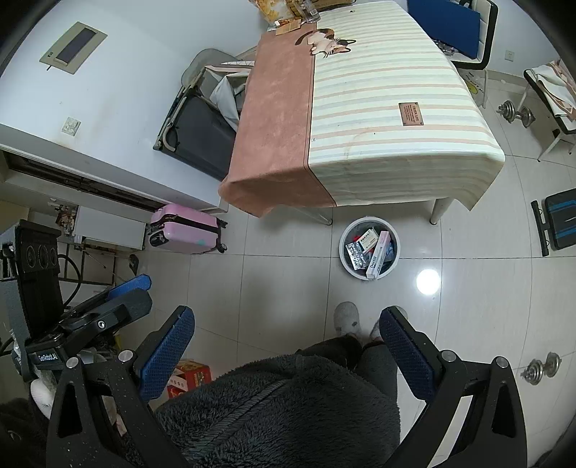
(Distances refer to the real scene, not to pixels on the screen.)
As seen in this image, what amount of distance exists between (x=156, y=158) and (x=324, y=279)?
1199 mm

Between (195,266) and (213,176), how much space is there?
73.2 cm

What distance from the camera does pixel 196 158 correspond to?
123.8 centimetres

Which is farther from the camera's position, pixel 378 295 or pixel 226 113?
pixel 226 113

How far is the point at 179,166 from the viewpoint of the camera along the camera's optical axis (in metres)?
1.23

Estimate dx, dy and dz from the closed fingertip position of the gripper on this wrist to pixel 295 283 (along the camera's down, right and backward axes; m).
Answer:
(0.184, 0.052, -1.107)

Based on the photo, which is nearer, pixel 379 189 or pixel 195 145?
pixel 379 189

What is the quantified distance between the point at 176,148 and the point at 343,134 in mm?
1059

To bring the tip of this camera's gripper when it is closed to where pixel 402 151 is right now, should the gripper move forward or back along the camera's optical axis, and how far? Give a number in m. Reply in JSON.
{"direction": "forward", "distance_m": 0.257}

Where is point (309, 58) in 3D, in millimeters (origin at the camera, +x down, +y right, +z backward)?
(-647, 83, -568)

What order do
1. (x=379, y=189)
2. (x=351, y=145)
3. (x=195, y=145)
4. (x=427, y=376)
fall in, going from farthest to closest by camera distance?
(x=195, y=145)
(x=379, y=189)
(x=351, y=145)
(x=427, y=376)

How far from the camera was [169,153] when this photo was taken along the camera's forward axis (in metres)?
1.12

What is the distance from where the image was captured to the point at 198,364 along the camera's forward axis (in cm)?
141.0

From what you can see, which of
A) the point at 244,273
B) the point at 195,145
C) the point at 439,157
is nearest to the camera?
the point at 439,157

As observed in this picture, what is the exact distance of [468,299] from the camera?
776 millimetres

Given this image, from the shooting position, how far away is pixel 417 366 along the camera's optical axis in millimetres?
73

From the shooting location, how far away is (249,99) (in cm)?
65.9

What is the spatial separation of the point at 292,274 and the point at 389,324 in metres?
1.16

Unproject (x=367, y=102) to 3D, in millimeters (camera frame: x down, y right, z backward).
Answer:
(-349, 201, -440)

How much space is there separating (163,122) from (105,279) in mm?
2554

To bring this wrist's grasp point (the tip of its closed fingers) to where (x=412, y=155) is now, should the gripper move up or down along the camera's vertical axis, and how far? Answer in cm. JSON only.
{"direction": "up", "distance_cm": 22.1}

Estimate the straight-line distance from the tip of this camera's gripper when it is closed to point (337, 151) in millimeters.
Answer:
428

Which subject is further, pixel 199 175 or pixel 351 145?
pixel 199 175

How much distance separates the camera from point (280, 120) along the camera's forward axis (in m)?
0.56

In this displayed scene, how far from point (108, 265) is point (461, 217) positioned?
3.79 metres

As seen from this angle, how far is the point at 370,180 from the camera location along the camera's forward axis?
1.689 ft

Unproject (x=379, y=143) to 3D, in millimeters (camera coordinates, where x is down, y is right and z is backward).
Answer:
(-218, 202, -413)
